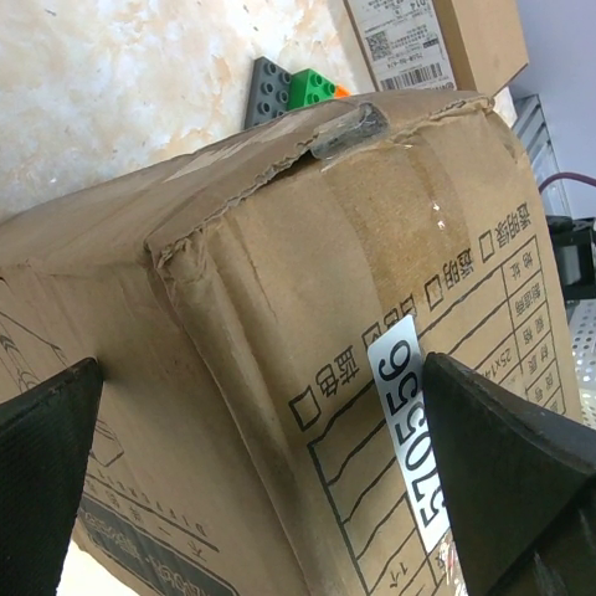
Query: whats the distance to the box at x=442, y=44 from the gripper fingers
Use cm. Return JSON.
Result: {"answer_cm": 41.0}
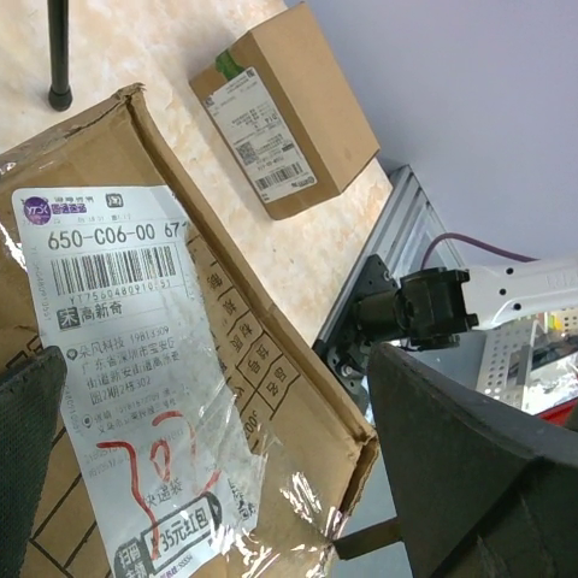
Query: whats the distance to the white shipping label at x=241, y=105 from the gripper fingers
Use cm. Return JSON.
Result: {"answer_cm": 42.6}
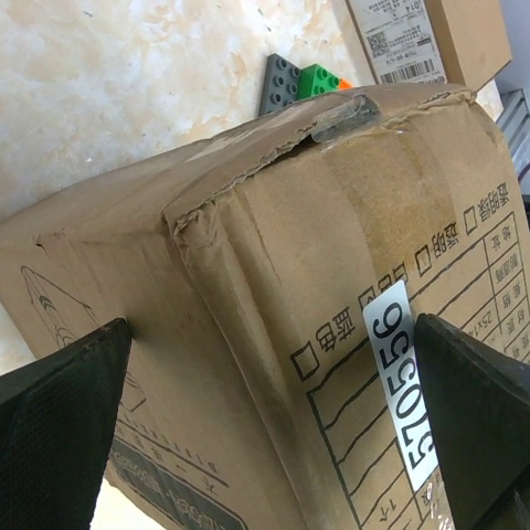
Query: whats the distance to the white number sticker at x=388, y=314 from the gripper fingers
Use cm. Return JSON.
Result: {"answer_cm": 3.5}
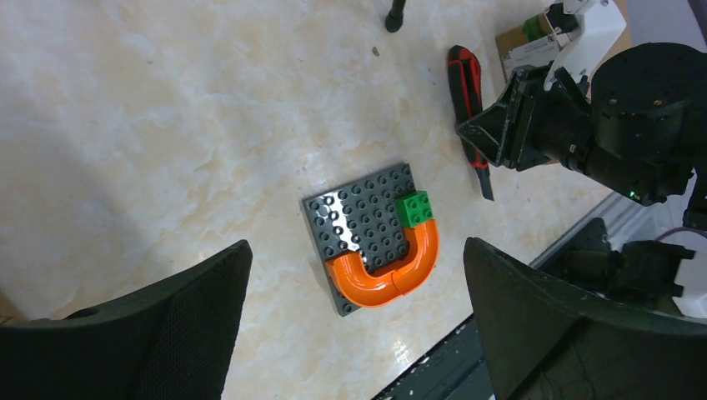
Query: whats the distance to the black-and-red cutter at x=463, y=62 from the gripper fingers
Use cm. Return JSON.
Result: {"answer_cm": 34.6}
